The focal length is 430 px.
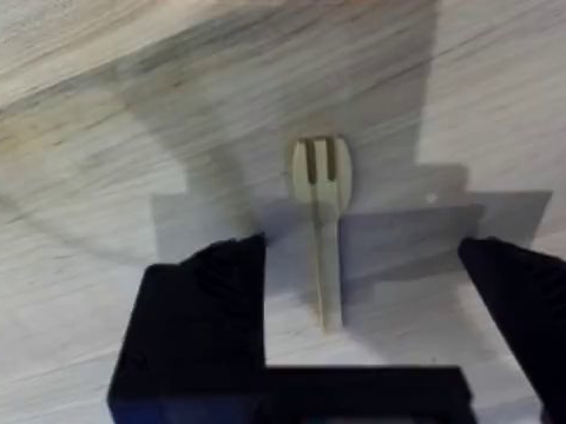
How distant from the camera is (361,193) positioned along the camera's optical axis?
197 mm

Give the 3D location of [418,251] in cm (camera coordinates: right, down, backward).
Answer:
(6.7, 2.0, -21.6)

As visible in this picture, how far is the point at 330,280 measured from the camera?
0.22m

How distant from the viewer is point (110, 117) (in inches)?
6.70

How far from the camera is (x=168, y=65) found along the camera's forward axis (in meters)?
0.16

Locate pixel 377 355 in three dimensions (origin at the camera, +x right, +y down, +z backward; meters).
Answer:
(0.055, 0.084, -0.254)

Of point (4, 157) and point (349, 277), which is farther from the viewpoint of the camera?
point (349, 277)

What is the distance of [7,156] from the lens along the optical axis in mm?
175

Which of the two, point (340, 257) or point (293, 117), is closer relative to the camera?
point (293, 117)

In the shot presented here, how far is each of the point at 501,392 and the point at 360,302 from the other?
0.423 feet

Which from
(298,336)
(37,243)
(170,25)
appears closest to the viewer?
(170,25)

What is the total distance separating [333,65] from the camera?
0.548ft

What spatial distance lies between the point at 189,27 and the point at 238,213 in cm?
8.1

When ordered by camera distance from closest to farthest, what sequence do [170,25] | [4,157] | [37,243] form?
[170,25] → [4,157] → [37,243]

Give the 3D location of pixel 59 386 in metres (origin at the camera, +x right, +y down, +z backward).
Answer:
(-0.133, 0.104, -0.249)

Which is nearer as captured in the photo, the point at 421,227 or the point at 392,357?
the point at 421,227

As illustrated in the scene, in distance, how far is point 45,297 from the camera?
0.21 m

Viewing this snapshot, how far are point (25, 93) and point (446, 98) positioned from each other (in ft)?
0.55

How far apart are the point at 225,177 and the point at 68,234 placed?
0.261 feet

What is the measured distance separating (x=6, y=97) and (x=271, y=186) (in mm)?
112

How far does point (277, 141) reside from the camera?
181mm

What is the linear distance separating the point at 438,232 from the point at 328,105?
8.6 cm

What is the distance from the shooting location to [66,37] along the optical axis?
0.15 meters
